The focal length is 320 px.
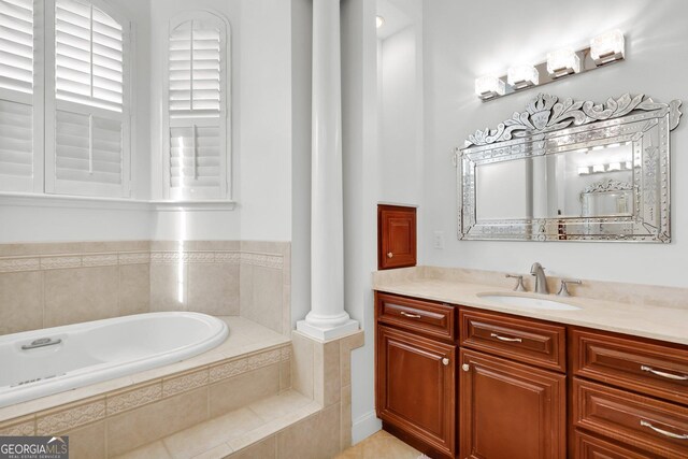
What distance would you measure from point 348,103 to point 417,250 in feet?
3.93

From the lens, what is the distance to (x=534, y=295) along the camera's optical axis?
185cm

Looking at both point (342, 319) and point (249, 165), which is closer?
point (342, 319)

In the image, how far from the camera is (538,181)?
1990mm

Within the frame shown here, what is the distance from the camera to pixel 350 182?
2141mm

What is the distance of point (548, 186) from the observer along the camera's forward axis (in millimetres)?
1947

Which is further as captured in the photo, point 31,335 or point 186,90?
point 186,90

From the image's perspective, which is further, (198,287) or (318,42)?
(198,287)

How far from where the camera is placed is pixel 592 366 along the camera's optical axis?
126 cm

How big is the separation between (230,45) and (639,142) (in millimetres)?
2842

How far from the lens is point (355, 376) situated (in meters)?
1.99

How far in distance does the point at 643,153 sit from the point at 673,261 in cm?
55

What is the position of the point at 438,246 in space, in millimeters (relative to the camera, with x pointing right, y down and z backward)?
(730, 133, -2475)

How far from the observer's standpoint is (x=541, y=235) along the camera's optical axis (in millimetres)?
1957

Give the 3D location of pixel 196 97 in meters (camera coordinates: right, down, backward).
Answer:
(-1.20, -1.07, -2.59)

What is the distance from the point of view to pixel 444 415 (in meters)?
1.72

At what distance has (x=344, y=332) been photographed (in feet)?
6.42

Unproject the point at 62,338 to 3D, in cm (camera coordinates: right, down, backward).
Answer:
(-176, 68, -199)

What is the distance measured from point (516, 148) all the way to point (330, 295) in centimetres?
152

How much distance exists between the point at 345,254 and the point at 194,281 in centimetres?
133

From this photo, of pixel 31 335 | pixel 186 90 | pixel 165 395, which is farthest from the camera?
pixel 186 90

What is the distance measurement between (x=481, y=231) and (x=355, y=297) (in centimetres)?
99

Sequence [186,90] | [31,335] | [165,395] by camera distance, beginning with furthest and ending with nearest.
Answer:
[186,90] > [31,335] > [165,395]
